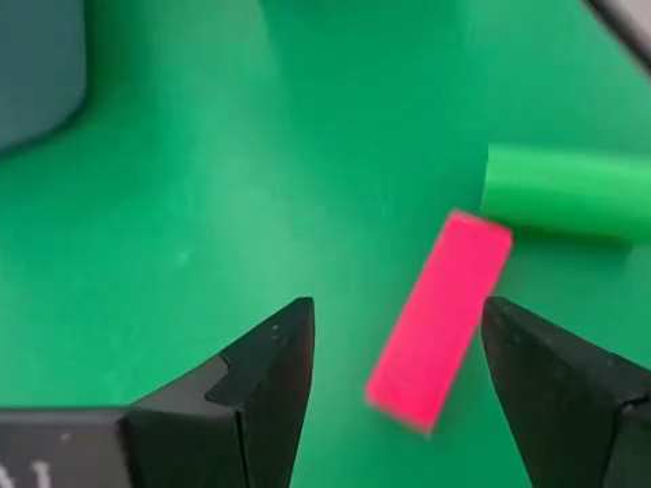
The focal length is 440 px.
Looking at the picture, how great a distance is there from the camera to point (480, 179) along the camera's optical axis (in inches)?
7.14

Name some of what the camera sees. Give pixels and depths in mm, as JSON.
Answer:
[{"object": "green cylinder block", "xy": [577, 193], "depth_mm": 139}, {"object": "pink bar block", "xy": [440, 323], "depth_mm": 145}]

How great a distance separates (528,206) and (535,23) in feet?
0.380

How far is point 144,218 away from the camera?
0.214 m

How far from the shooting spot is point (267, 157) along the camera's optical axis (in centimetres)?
21.2

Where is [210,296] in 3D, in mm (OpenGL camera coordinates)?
(-48, -22, -190)

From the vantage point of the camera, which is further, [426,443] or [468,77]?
[468,77]

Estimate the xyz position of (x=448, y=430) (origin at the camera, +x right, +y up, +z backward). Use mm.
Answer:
(42, -64, -147)

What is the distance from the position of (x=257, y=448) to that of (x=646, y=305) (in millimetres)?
146

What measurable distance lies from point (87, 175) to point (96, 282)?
62 mm

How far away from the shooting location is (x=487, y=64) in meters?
0.204

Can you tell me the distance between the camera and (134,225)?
0.700ft

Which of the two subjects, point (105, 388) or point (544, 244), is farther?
point (105, 388)

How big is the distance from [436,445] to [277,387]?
0.097 metres

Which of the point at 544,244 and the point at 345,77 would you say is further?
the point at 345,77

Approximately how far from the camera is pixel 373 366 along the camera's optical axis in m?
0.162

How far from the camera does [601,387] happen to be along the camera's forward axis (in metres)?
0.060

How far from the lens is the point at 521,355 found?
3.35 inches
